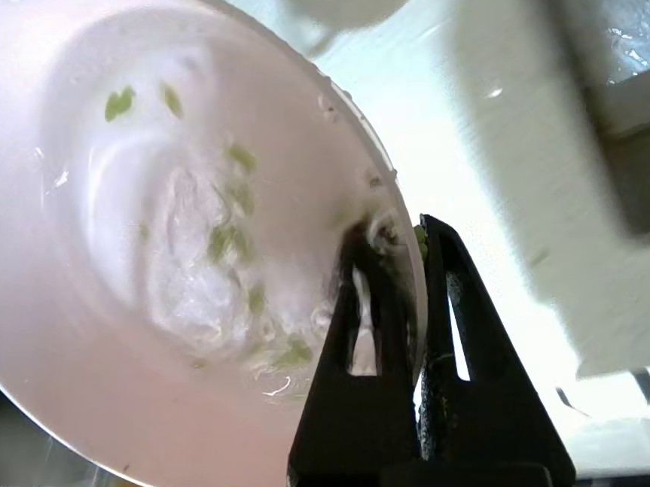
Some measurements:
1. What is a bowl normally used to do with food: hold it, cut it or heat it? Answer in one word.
Hold
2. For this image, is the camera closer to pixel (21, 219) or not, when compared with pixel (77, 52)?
no
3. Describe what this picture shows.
A black gripper holds the rim of a pale bowl that has water and small green bits in it, above a light-coloured surface.
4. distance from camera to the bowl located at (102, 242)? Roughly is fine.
18 centimetres
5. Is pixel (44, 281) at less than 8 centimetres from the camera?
no
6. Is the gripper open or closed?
It is nearly closed, with its fingers pinching the rim of a bowl.
